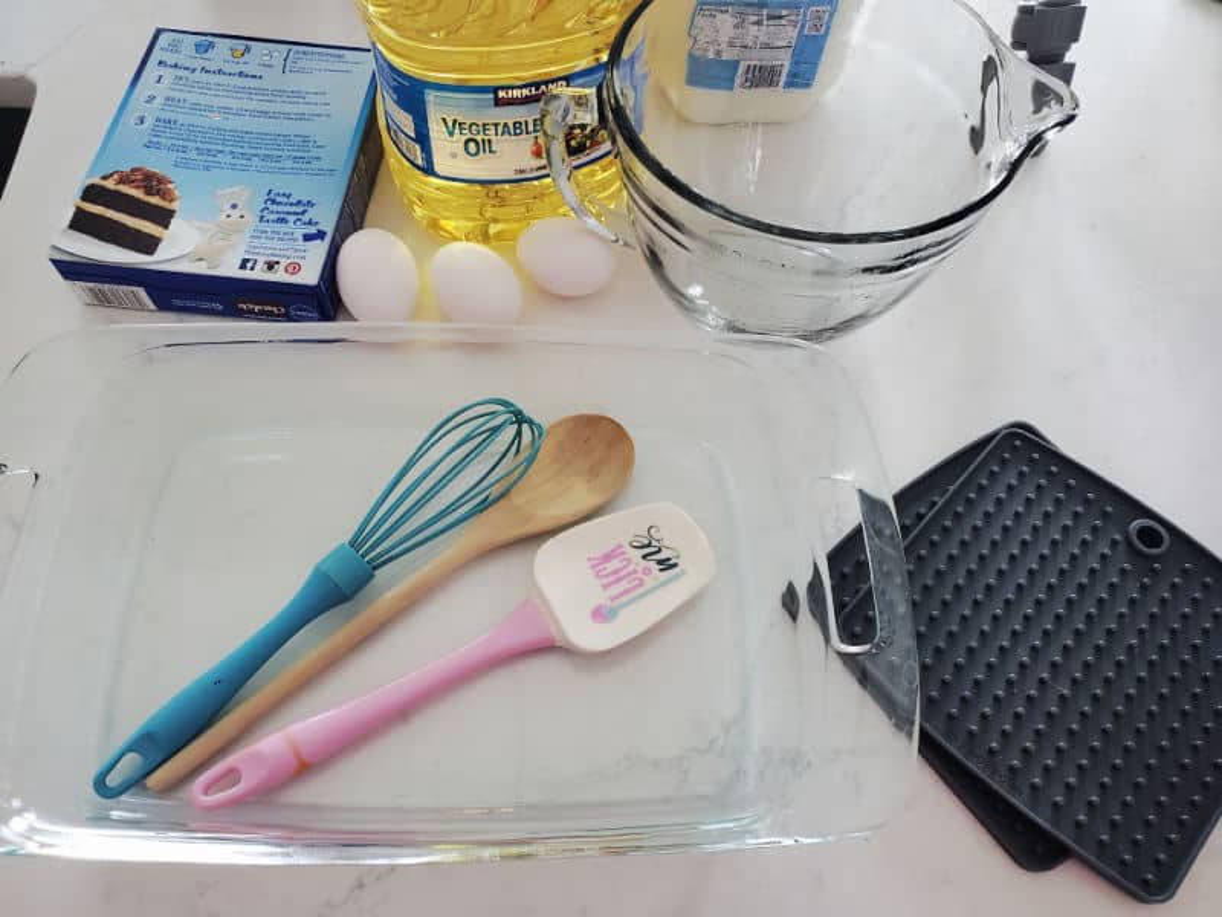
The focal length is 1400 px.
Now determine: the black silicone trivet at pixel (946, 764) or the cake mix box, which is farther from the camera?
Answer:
The cake mix box.
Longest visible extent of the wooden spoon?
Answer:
Around 26.7 cm.
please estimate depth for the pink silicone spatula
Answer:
Around 59.9 cm.
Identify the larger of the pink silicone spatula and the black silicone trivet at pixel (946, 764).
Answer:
The pink silicone spatula.
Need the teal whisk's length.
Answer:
Around 25.7 cm.
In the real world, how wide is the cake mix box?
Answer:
Around 15.0 cm.
